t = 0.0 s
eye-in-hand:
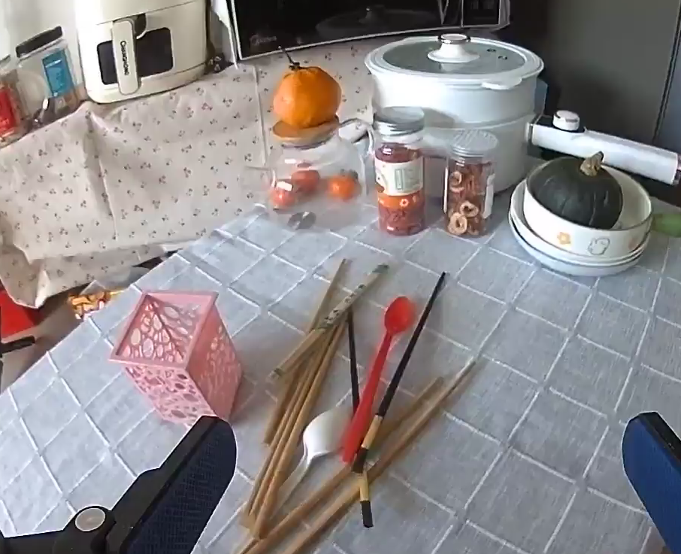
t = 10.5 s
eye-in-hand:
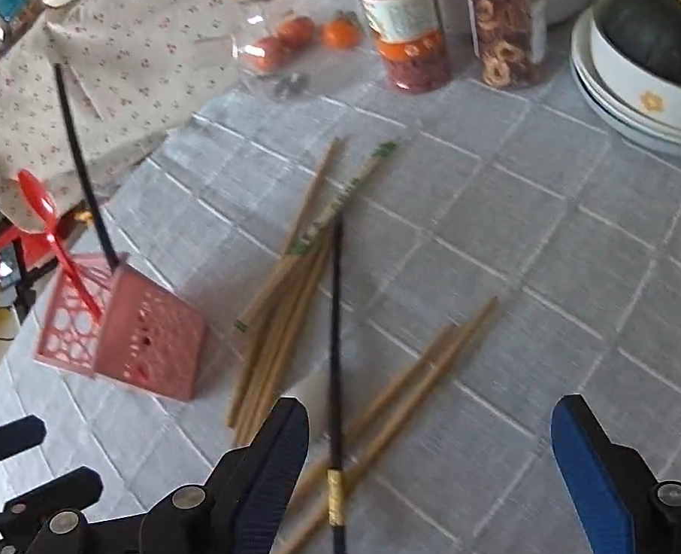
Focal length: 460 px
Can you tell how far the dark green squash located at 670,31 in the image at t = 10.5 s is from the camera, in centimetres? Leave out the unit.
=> 20.1
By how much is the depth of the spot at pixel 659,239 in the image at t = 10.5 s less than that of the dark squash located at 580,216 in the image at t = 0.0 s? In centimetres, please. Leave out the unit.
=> 17.4
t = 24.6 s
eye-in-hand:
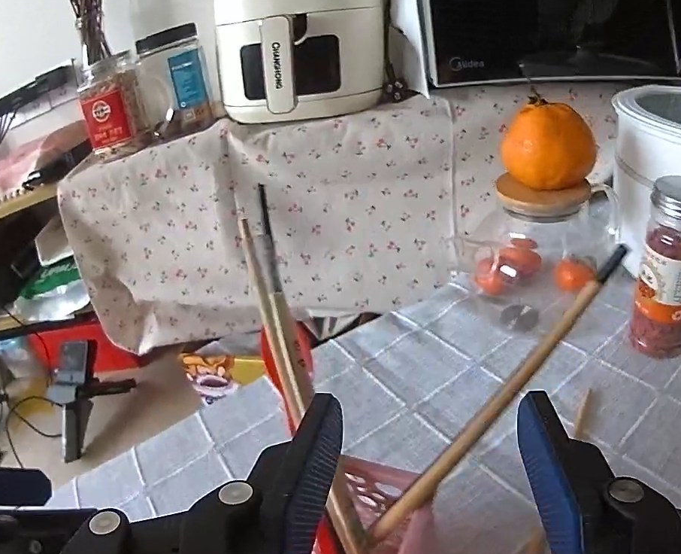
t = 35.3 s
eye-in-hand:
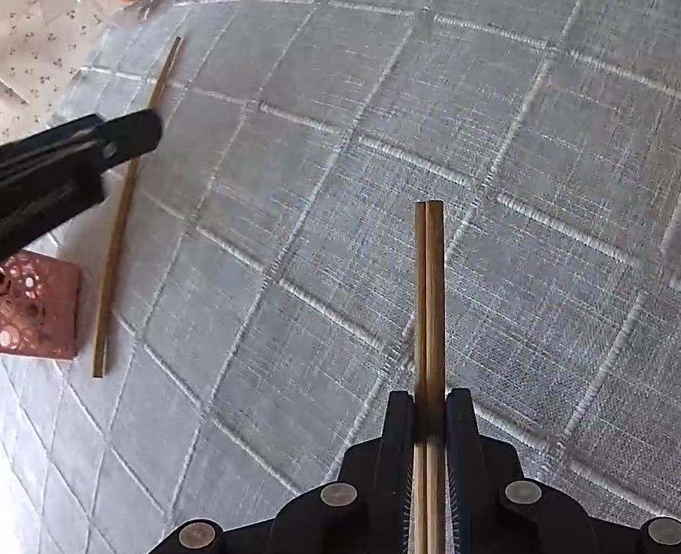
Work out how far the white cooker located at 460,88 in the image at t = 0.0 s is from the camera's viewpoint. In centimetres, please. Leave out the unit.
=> 47.7
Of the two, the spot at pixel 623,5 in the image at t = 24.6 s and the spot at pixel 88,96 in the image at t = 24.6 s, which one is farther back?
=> spot at pixel 88,96 in the image at t = 24.6 s
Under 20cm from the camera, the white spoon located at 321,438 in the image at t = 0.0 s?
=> no
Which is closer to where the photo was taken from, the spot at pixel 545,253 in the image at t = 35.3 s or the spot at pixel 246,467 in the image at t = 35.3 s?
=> spot at pixel 545,253 in the image at t = 35.3 s
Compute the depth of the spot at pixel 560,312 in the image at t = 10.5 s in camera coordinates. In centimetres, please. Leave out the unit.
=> 25.3
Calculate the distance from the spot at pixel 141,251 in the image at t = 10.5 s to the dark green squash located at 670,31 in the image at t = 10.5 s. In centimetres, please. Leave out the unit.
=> 45.0
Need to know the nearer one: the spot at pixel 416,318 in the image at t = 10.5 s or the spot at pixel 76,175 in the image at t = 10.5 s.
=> spot at pixel 416,318 in the image at t = 10.5 s
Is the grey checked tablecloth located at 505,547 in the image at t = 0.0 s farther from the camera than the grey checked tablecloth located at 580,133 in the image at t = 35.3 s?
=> yes
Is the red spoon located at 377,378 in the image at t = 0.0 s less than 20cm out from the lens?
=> no
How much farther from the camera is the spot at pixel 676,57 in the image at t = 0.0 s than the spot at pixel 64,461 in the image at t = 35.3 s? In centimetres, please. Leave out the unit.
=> 23.7
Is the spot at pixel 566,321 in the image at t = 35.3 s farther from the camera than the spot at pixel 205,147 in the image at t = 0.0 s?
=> no
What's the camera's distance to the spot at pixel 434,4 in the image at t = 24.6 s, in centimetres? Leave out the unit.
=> 43.4
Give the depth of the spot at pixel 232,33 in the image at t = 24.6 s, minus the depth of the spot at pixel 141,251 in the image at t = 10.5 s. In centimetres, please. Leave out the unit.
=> 12.9
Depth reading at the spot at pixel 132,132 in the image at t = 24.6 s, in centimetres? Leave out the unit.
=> 59.4
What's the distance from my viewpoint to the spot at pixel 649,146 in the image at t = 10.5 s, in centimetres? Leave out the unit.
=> 26.3
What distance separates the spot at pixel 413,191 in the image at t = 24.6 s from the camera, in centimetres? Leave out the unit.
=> 60.3
